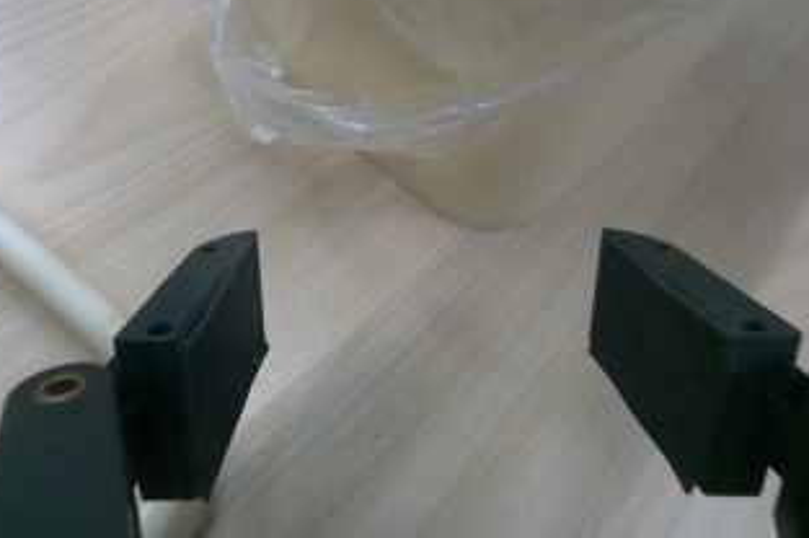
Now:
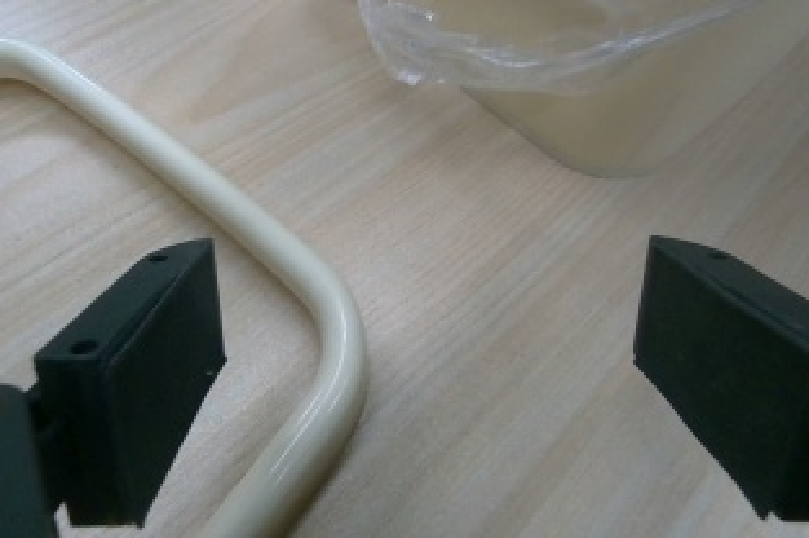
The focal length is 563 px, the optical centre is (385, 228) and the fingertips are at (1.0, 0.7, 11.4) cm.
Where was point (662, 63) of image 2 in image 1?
[515, 125]
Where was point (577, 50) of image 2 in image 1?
[424, 114]
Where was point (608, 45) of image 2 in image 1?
[453, 110]
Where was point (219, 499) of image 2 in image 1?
out of view
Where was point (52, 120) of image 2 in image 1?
out of view
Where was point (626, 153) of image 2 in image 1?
[505, 205]
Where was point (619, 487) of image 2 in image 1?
out of view
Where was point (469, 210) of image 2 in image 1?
[338, 273]
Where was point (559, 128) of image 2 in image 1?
[432, 182]
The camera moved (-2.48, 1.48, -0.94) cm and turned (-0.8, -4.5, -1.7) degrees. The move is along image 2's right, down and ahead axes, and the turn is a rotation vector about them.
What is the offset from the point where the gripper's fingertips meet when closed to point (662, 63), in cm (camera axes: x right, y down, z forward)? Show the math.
In image 1: (515, 125)
Lens distortion: small
Corrected for the turn = (515, 125) rotated by (0.8, 4.5, 1.7) degrees = (566, 119)
Parallax in x = 566 - 662 = -96 px
Pixels from centre = 566 - 385 = 181 px
Depth = (focal length * move right - pixels from centre * move ahead) / parallax = (563 * (-2.48) - 181 * (-0.94)) / (-96) = (-1396.24 - (-170.14)) / (-96) = -1226.1 / (-96) = 12.8 cm
Right of the camera = (x - centre x) * depth / focal length = (662 - 385) * 12.8 / 563 = 6.3 cm
Down from the camera = (y - centre y) * depth / focal length = (63 - 228) * 12.8 / 563 = -3.8 cm
Offset = (right, down, depth) - fingertips = (6.3, -3.8, 12.8) - (1.0, 0.7, 11.4) = (5.3, -4.5, 1.4) cm
Between the fingers? no
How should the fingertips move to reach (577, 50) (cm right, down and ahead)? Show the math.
In image 1: (424, 114)
Lens distortion: small
Corrected for the turn = (424, 114) rotated by (0.8, 4.5, 1.7) degrees = (472, 107)
Parallax in x = 472 - 577 = -105 px
Pixels from centre = 472 - 385 = 87 px
Depth = (focal length * move right - pixels from centre * move ahead) / parallax = (563 * (-2.48) - 87 * (-0.94)) / (-105) = (-1396.24 - (-81.78)) / (-105) = -1314.46 / (-105) = 12.5 cm
Right of the camera = (x - centre x) * depth / focal length = (577 - 385) * 12.5 / 563 = 4.3 cm
Down from the camera = (y - centre y) * depth / focal length = (50 - 228) * 12.5 / 563 = -4.0 cm
Offset = (right, down, depth) - fingertips = (4.3, -4.0, 12.5) - (1.0, 0.7, 11.4) = (3.3, -4.7, 1.1) cm
Between the fingers? no
